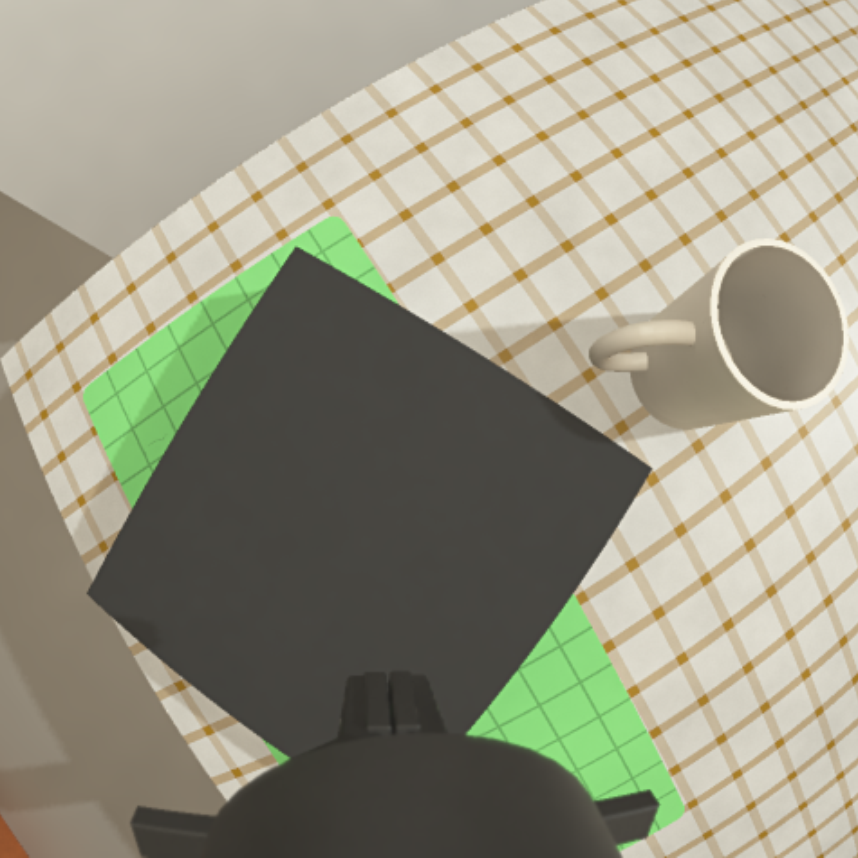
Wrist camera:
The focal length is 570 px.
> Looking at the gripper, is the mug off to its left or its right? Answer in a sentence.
For alignment with the mug, the direction of travel is right.
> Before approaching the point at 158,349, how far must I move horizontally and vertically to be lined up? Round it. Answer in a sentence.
For the TCP to aim directly at the point at 158,349, the required in-plane correction is 13 centimetres to the left and 10 centimetres up.
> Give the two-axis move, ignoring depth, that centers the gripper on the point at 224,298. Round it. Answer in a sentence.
In its own frame, the gripper should go toward the point at 224,298 by 9 centimetres to the left and 13 centimetres up.
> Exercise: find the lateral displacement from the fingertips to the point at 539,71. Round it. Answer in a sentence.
Taken left-right from the claw, the point at 539,71 is located 11 centimetres to the right.
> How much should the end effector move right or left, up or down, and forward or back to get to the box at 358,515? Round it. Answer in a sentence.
Getting the fingertips onto the box requires moving 1 centimetre to the left, 2 centimetres up and 12 centimetres forward.
